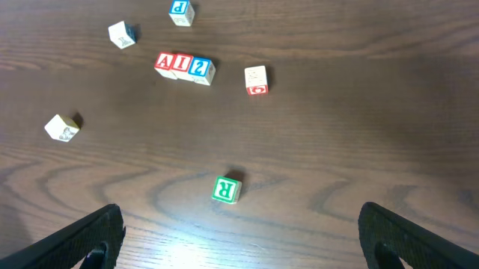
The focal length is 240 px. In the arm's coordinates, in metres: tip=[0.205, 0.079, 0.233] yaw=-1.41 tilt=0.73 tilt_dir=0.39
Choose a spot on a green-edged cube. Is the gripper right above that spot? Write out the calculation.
Green-edged cube: pixel (227, 189)
Where the gripper would land: (273, 208)
Offset right in the picture: about -0.057 m
Offset up in the picture: about 0.023 m
Picture right, in the arm's axes = (cos(yaw), sin(yaw)) = (cos(-1.41), sin(-1.41)) = (0.160, -0.987)
Picture up, in the arm's axes = (-sin(yaw), cos(yaw)) = (0.987, 0.160)
Move = offset right * picture right + offset up * picture up = -0.057 * (0.160, -0.987) + 0.023 * (0.987, 0.160) = (0.014, 0.060) m
Target = tip + move = (0.205, 0.079) + (0.014, 0.060) = (0.219, 0.139) m
Length of the move = sqrt(0.014^2 + 0.060^2) = 0.062 m
Lined up (within 0.02 m)? 0.062 >= 0.02, so no
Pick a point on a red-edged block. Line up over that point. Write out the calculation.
Red-edged block: pixel (182, 63)
Where the gripper would land: (273, 208)
Offset right in the picture: about -0.131 m
Offset up in the picture: about 0.214 m
Picture right, in the arm's axes = (cos(yaw), sin(yaw)) = (cos(-1.41), sin(-1.41)) = (0.160, -0.987)
Picture up, in the arm's axes = (-sin(yaw), cos(yaw)) = (0.987, 0.160)
Move = offset right * picture right + offset up * picture up = -0.131 * (0.160, -0.987) + 0.214 * (0.987, 0.160) = (0.190, 0.164) m
Target = tip + move = (0.205, 0.079) + (0.190, 0.164) = (0.395, 0.243) m
Length of the move = sqrt(0.190^2 + 0.164^2) = 0.251 m
Lined up before the move (within 0.02 m)? 0.251 >= 0.02, so no
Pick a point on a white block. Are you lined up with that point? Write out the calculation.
White block: pixel (62, 128)
Where the gripper would land: (273, 208)
Offset right in the picture: about -0.332 m
Offset up in the picture: about 0.120 m
Picture right, in the arm's axes = (cos(yaw), sin(yaw)) = (cos(-1.41), sin(-1.41)) = (0.160, -0.987)
Picture up, in the arm's axes = (-sin(yaw), cos(yaw)) = (0.987, 0.160)
Move = offset right * picture right + offset up * picture up = -0.332 * (0.160, -0.987) + 0.120 * (0.987, 0.160) = (0.065, 0.347) m
Target = tip + move = (0.205, 0.079) + (0.065, 0.347) = (0.270, 0.426) m
Length of the move = sqrt(0.065^2 + 0.347^2) = 0.353 m
Lined up (within 0.02 m)? 0.353 >= 0.02, so no
